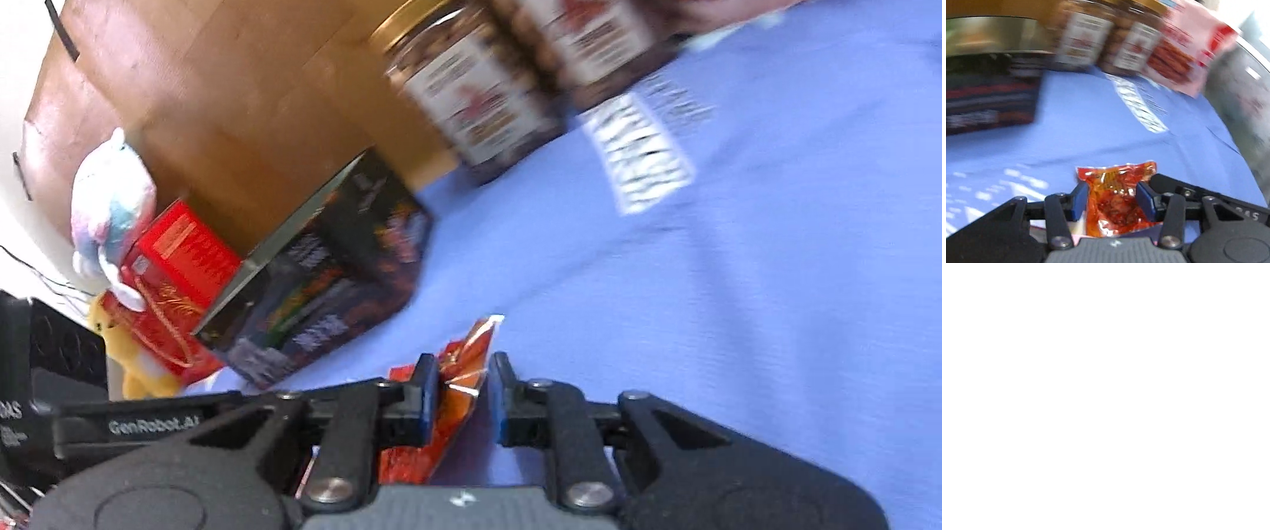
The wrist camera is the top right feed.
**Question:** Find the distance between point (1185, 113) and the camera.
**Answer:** About 35.5 cm

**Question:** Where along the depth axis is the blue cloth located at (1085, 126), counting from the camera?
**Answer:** About 22.5 cm

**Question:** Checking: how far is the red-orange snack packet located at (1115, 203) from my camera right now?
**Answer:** About 13.9 cm

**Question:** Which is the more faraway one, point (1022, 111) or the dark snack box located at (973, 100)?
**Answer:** Point (1022, 111)

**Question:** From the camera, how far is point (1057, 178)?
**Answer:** About 16.3 cm

